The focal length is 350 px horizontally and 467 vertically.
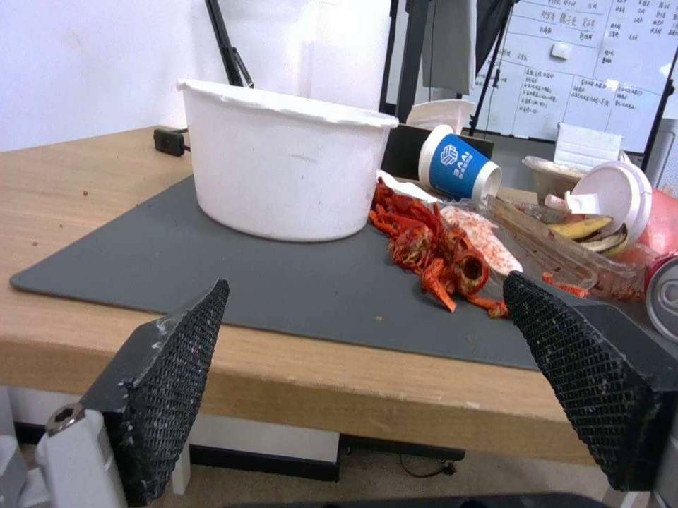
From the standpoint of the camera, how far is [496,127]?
251.3 cm

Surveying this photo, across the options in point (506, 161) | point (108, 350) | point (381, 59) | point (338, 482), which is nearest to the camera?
point (108, 350)

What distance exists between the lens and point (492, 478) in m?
1.16

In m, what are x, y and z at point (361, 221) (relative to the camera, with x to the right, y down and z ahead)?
(0.023, -0.028, 0.348)

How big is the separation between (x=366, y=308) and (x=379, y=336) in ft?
0.09

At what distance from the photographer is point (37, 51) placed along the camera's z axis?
0.74 metres

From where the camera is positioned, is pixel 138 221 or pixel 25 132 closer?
pixel 138 221

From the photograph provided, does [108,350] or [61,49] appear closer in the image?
[108,350]

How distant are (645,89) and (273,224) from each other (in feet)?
10.16

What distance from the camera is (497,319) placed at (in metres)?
0.24

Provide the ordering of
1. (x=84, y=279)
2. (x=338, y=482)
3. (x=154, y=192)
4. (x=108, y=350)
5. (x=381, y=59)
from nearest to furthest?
(x=108, y=350) → (x=84, y=279) → (x=154, y=192) → (x=381, y=59) → (x=338, y=482)

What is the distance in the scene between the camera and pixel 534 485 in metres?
1.17

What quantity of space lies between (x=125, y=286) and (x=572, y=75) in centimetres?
291.3

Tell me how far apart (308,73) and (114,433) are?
29.18 inches

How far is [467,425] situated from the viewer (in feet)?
0.56

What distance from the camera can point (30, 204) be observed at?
306mm

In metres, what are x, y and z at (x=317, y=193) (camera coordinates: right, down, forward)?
(-0.018, -0.042, 0.294)

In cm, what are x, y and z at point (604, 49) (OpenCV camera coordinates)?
(177.5, -104.7, 225.9)

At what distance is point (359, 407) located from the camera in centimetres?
17.0

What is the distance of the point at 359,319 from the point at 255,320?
6.4 centimetres

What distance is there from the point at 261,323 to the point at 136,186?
0.911 ft

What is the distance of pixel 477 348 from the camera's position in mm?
209
